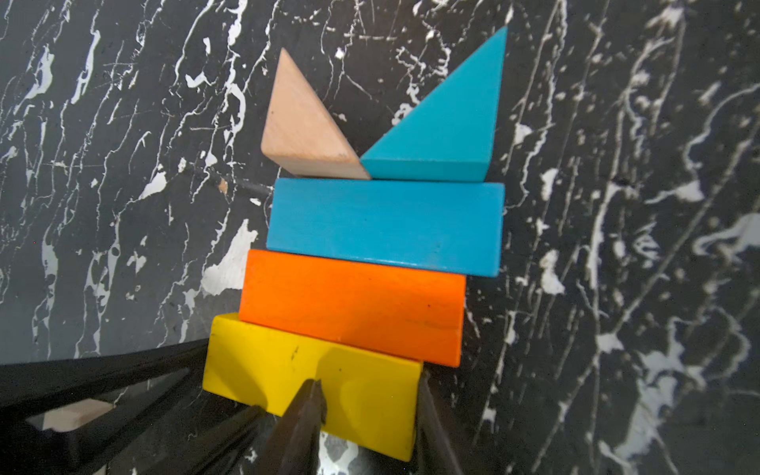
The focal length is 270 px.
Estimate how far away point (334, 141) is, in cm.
7.9
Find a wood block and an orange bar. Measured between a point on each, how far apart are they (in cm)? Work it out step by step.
Wood block: pixel (304, 144), depth ≈ 8.1 cm
Orange bar: pixel (376, 307), depth ≈ 8.2 cm
Offset across the image ≈ 5.2 cm
Depth offset = 8.2 - 8.1 = 0.1 cm
Straight-line distance = √(offset across the image² + depth offset²) = √(5.2² + 0.1²) = 5.2 cm
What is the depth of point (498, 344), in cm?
9.7
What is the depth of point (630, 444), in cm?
8.3
